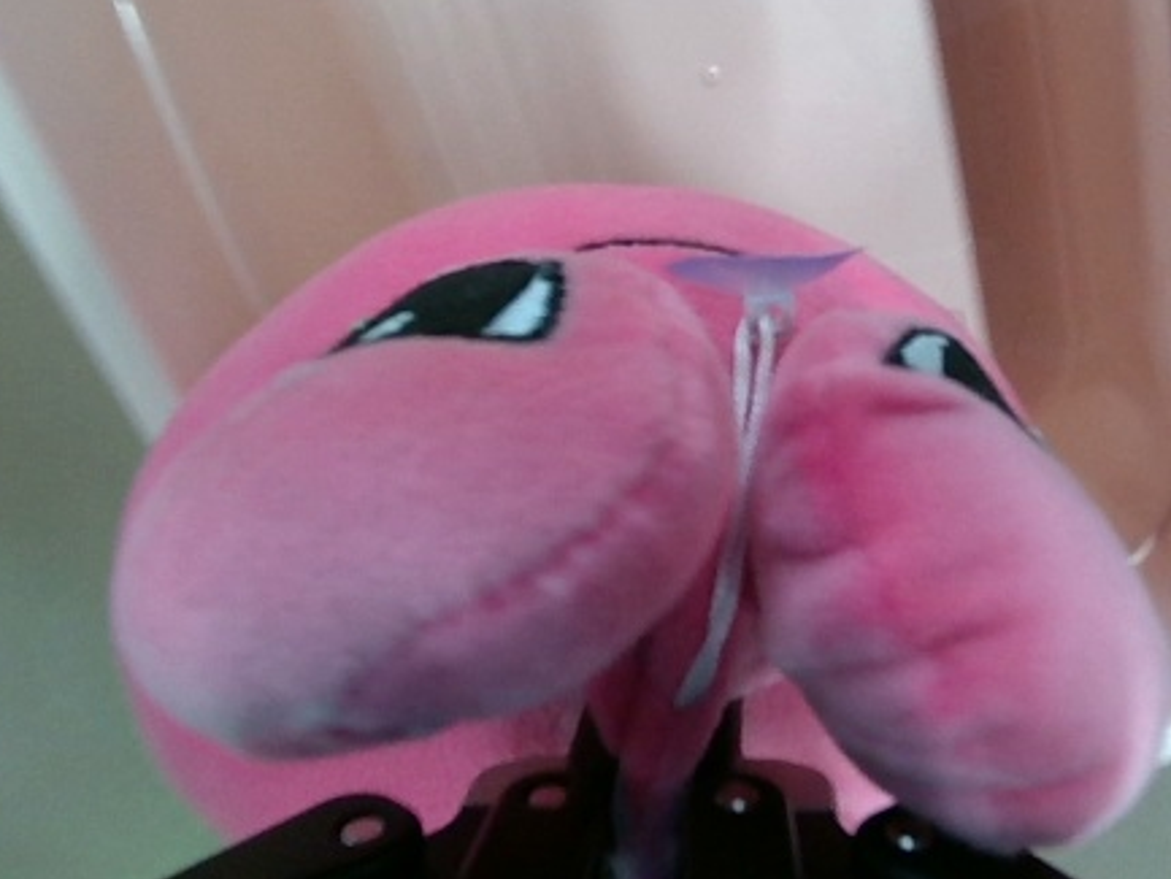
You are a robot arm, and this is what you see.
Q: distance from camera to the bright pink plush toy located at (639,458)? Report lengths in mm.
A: 109
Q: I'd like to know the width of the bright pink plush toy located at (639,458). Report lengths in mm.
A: 97
